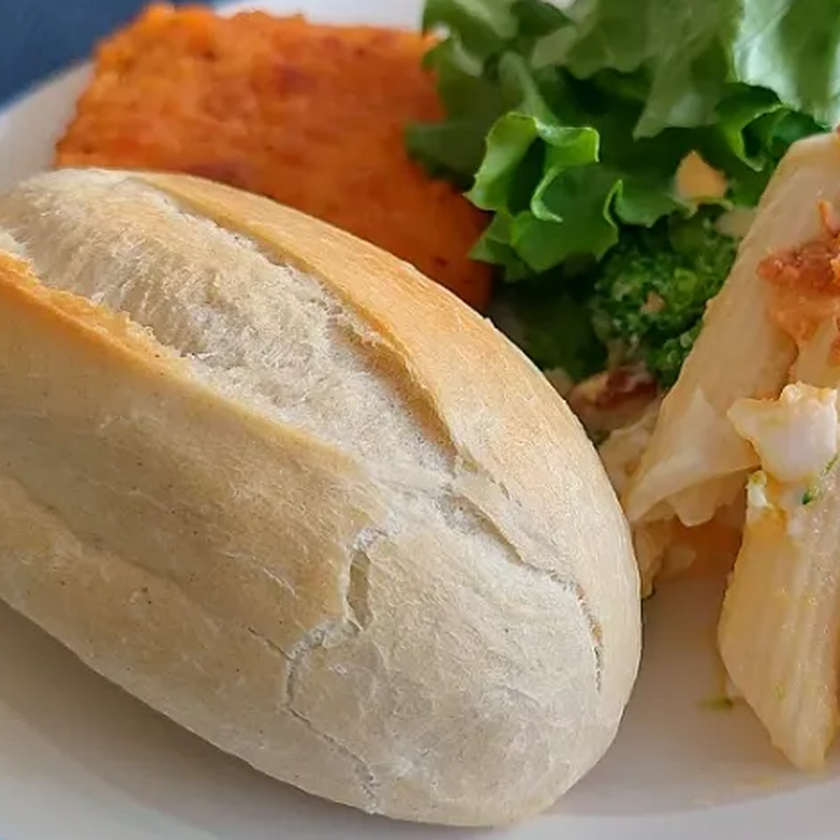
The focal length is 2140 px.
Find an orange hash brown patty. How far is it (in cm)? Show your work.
Location: (284, 124)
Endpoints: (97, 52), (485, 218)
Apparent span = √((485 − 97)² + (218 − 52)²) = 422 px
Actual span ≈ 7.1 cm
Depth = focal length × actual span / apparent span = 2140 × 7.1 / 422 = 36.0 cm
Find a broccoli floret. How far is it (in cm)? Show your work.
Location: (661, 289)
Endpoints: (620, 358), (708, 210)
Apparent span = √((708 − 620)² + (358 − 210)²) = 172 px
Actual span ≈ 2.7 cm
Depth = focal length × actual span / apparent span = 2140 × 2.7 / 172 = 33.6 cm
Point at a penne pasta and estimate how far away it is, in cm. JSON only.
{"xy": [812, 557], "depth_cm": 28.4}
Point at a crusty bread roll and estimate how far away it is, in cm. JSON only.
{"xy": [259, 489], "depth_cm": 25.6}
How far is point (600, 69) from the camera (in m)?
0.353
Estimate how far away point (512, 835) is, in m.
0.270
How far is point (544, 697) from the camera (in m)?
0.263
